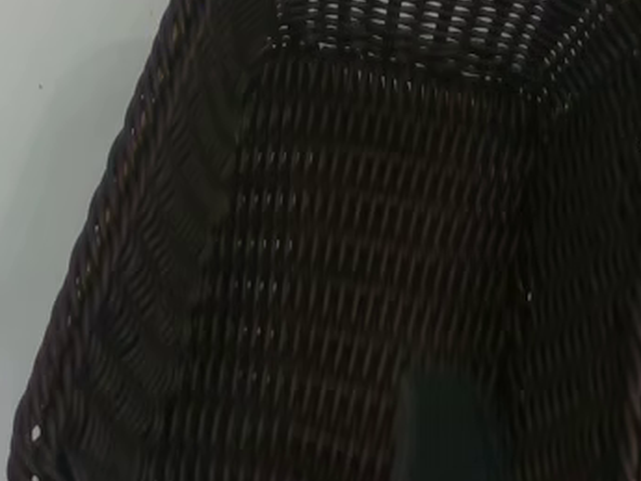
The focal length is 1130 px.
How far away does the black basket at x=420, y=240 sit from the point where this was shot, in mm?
495 mm
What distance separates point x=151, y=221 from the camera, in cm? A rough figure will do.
42 cm
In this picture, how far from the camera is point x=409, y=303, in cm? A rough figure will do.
48 cm
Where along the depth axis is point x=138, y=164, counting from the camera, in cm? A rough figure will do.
41 cm
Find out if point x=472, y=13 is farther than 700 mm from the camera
no
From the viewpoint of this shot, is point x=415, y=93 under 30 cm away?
no
